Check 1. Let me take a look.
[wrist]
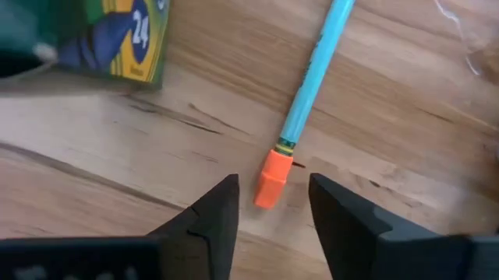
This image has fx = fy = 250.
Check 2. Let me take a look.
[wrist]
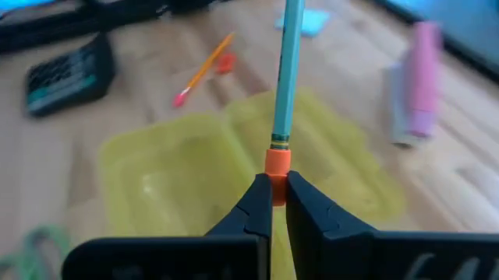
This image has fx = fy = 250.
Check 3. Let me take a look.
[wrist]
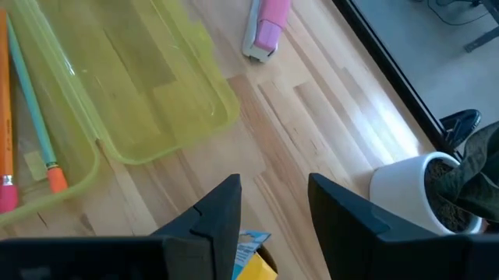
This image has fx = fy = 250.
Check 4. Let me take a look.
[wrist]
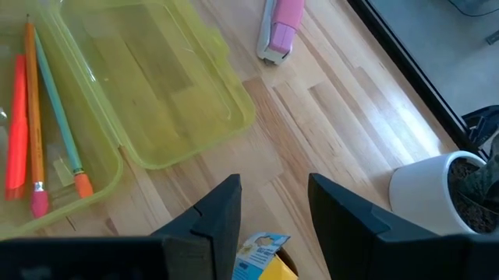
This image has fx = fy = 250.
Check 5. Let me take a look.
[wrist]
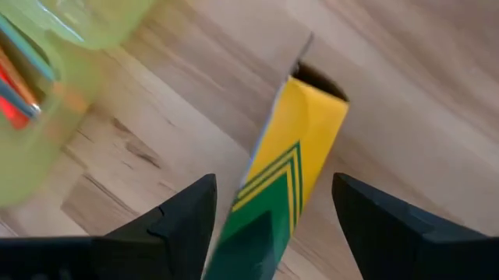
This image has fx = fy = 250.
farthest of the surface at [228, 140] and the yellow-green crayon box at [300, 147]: surface at [228, 140]
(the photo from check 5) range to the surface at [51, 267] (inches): 1.4
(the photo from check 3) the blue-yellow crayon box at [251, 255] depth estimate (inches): 7.2
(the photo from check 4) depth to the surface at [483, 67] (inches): 84.8
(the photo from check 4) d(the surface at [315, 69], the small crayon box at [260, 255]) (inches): 10.6
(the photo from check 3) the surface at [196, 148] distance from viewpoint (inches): 10.6
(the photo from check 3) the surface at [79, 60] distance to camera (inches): 10.0
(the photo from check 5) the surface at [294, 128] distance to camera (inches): 3.8
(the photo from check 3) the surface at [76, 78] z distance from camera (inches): 9.7
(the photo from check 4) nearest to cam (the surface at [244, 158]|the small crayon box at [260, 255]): small crayon box at [260, 255]
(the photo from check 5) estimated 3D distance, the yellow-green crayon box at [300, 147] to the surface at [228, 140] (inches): 3.5
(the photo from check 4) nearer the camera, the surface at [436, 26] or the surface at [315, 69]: surface at [315, 69]
